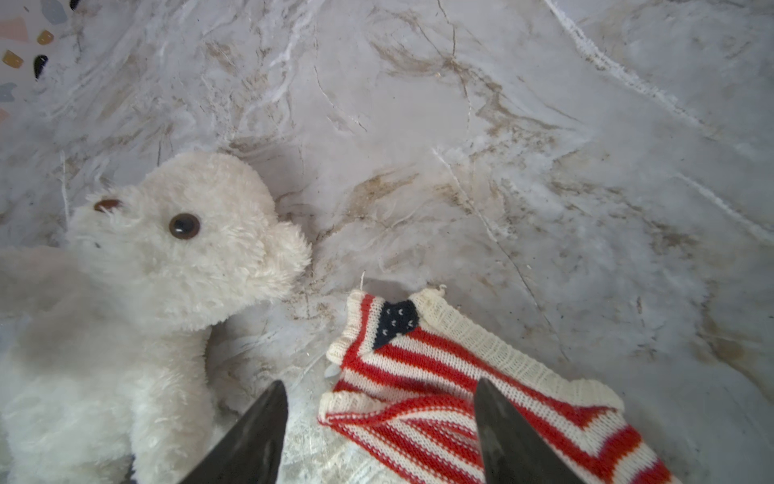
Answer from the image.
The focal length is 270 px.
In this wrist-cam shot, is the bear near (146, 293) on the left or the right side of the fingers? left
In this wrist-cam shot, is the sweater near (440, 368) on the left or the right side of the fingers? right
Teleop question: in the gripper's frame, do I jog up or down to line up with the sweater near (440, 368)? down
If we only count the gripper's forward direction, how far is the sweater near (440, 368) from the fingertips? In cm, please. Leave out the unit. 6.1
